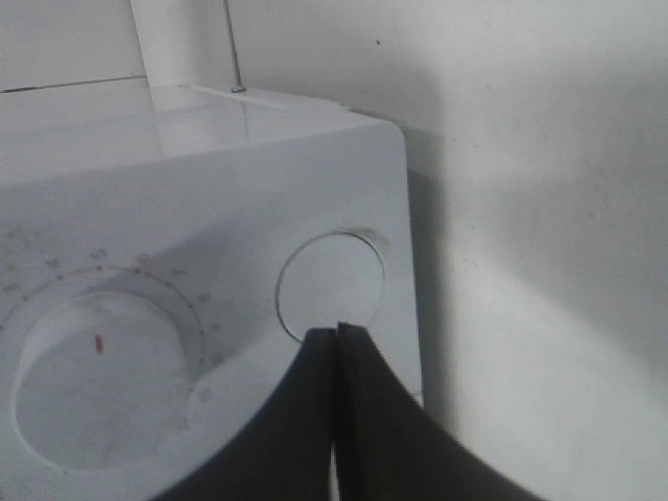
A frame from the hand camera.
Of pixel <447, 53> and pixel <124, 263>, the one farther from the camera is pixel <447, 53>.
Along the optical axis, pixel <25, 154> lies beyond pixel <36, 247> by 2.8 cm.
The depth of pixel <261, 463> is 6.7 cm.
